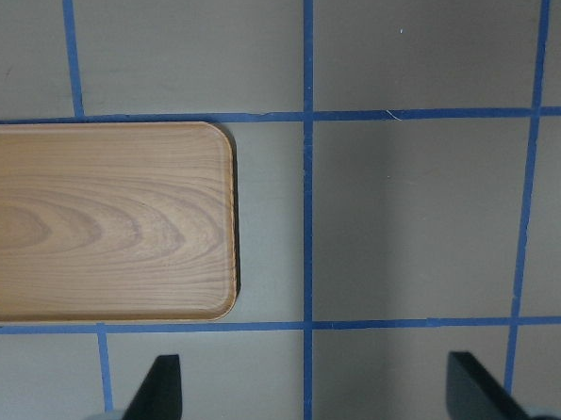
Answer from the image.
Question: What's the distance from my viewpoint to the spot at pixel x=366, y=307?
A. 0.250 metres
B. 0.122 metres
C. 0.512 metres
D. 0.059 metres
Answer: C

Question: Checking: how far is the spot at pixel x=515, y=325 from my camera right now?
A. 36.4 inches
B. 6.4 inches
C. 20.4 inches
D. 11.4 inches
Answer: C

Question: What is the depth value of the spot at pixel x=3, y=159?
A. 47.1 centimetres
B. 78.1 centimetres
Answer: A

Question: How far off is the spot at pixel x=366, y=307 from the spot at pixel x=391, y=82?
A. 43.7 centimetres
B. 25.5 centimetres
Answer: B

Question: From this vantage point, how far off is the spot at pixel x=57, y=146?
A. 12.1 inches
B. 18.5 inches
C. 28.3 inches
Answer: B

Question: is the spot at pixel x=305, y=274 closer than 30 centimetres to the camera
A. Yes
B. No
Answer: B

